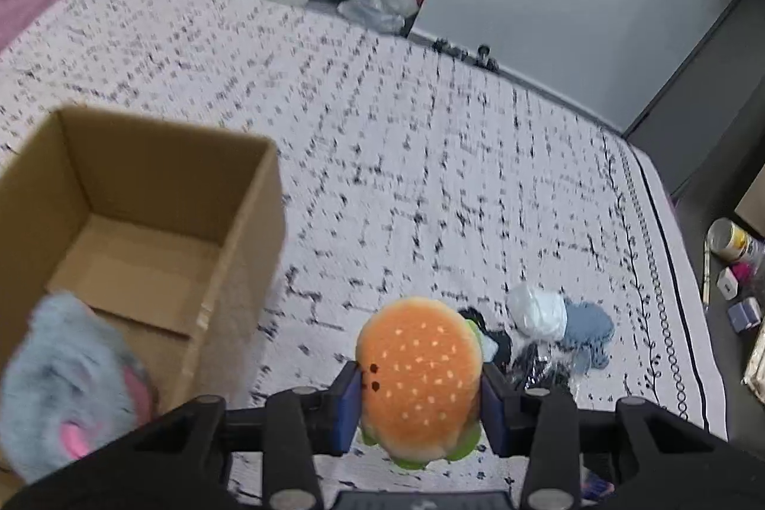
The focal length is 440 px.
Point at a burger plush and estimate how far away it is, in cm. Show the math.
Position in the image: (418, 376)
Endpoints: (415, 297), (427, 464)
Span in the image = sqrt((427 - 415)**2 + (464 - 297)**2) = 167 px
Actual span ~ 5.4 cm
Depth = focal length * actual span / span in the image = 440 * 5.4 / 167 = 14.2 cm
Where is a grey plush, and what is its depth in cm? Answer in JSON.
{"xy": [66, 382], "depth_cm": 13.6}
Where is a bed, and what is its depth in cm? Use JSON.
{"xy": [428, 180], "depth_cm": 39.5}
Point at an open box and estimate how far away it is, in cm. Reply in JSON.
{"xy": [131, 228], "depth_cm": 25.0}
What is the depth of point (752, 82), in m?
0.93
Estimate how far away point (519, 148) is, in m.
0.48
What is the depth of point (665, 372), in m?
0.37
